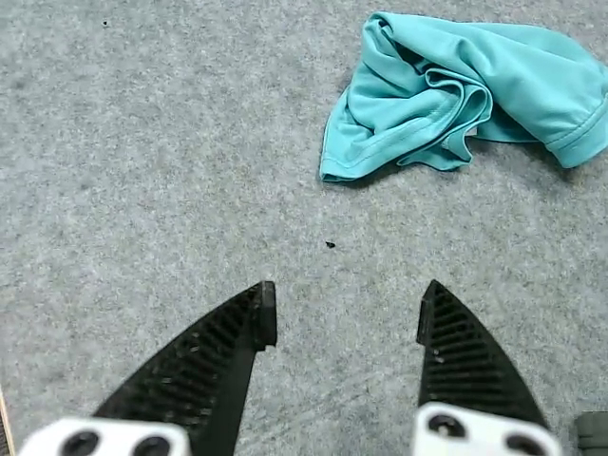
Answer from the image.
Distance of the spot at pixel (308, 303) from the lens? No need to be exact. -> 274 mm
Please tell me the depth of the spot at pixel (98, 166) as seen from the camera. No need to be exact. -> 299 mm
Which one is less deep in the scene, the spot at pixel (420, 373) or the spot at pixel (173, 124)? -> the spot at pixel (420, 373)
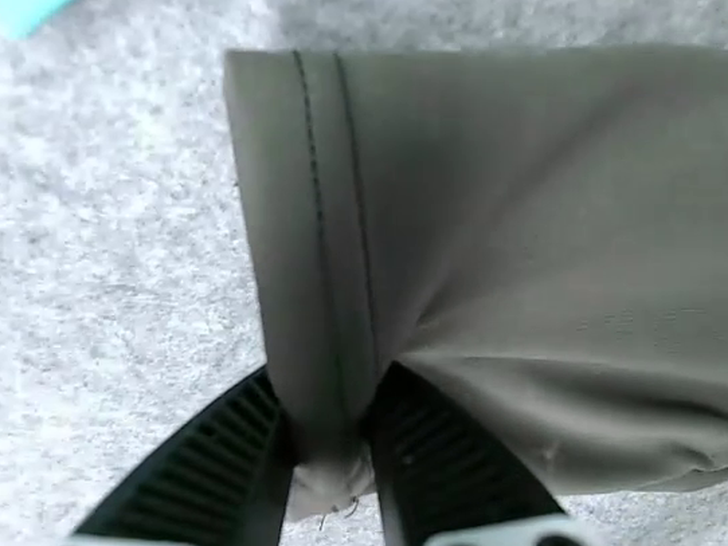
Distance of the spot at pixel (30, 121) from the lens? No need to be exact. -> 118 mm
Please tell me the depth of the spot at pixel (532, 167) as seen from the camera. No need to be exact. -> 126 mm
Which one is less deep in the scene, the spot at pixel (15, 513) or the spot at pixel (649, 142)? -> the spot at pixel (649, 142)
